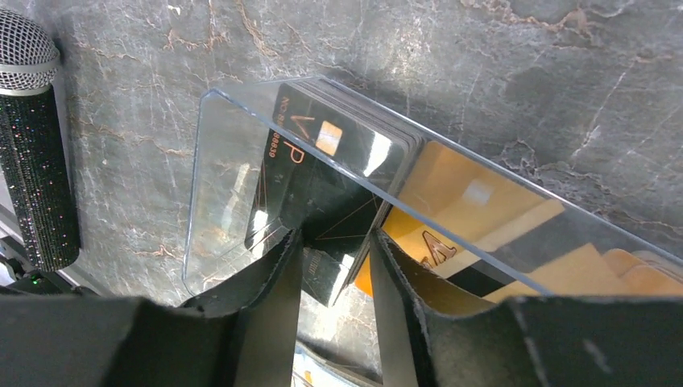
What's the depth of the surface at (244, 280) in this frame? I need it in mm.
88

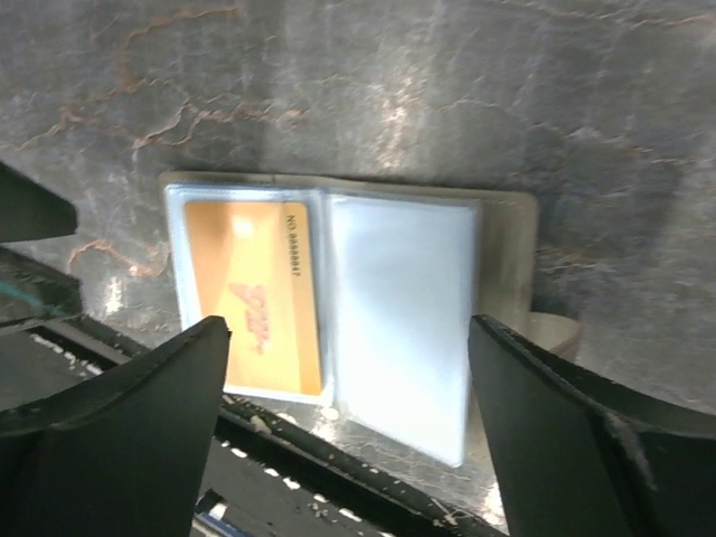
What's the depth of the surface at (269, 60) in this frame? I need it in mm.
181

